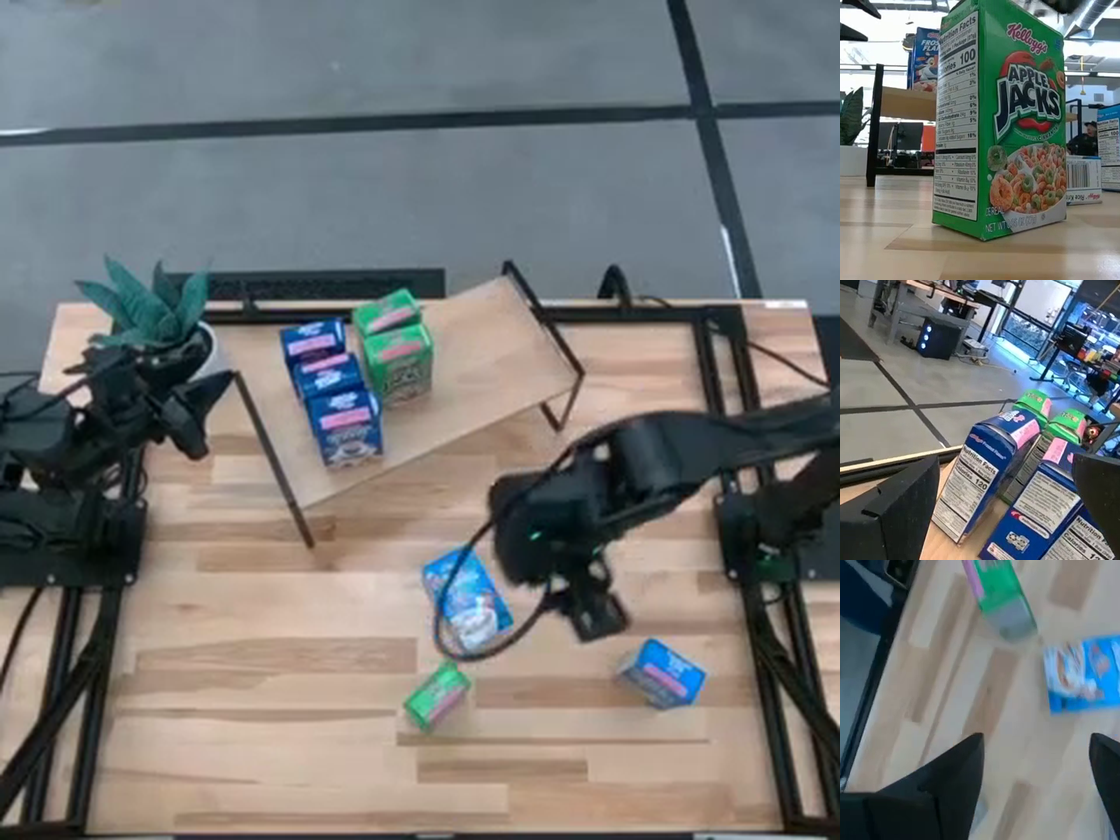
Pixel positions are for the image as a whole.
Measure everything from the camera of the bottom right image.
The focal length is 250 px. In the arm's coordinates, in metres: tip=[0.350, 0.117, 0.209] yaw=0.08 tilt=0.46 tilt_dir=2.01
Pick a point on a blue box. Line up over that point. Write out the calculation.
Blue box: pixel (1105, 673)
Spot straight below the gripper: (1051, 727)
Gap right in the image ≈ 0.058 m
Gap up in the image ≈ 0.059 m
Image right, in the arm's axes = (cos(yaw), sin(yaw)) = (cos(0.08), sin(0.08)) = (0.997, 0.080)
Image up, in the arm's axes = (-sin(yaw), cos(yaw)) = (-0.080, 0.997)
Move = gap right × image right + gap up × image up = 0.058 × (0.997, 0.080) + 0.059 × (-0.080, 0.997) = (0.053, 0.063) m
Target = tip + move = (0.350, 0.117) + (0.053, 0.063) = (0.403, 0.180) m
Length of the move = √(0.053² + 0.063²) = 0.082 m
Lined up before moving (within 0.02 m)? 0.082 ≥ 0.02, so no
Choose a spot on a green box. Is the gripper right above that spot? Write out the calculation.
Green box: pixel (996, 592)
Spot straight below the gripper: (1051, 727)
Gap right in the image ≈ -0.039 m
Gap up in the image ≈ 0.112 m
Image right, in the arm's axes = (cos(yaw), sin(yaw)) = (cos(0.08), sin(0.08)) = (0.997, 0.080)
Image up, in the arm's axes = (-sin(yaw), cos(yaw)) = (-0.080, 0.997)
Move = gap right × image right + gap up × image up = -0.039 × (0.997, 0.080) + 0.112 × (-0.080, 0.997) = (-0.048, 0.109) m
Target = tip + move = (0.350, 0.117) + (-0.048, 0.109) = (0.302, 0.226) m
Length of the move = √((-0.048)² + 0.109²) = 0.119 m
Lined up (within 0.02 m)? 0.119 ≥ 0.02, so no
